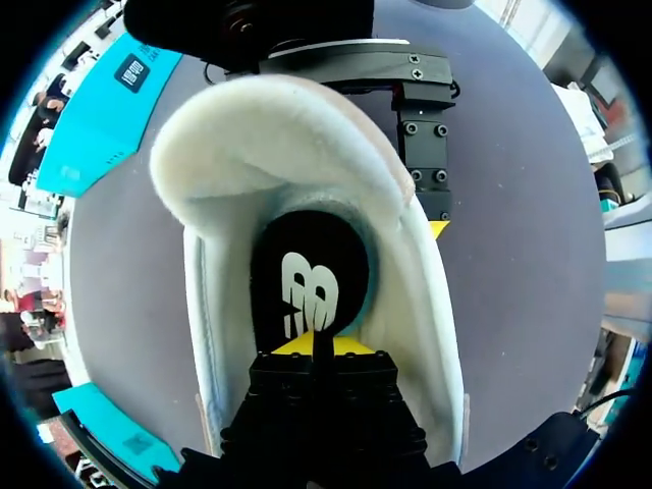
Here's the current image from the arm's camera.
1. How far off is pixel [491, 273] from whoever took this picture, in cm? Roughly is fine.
12 centimeters
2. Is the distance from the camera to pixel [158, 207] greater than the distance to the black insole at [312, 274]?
Yes
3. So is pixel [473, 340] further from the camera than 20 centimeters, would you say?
No
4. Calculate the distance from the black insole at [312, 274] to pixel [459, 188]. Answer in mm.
122 millimeters
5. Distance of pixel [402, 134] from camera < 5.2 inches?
Yes
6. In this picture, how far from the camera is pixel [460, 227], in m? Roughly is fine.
0.13 meters
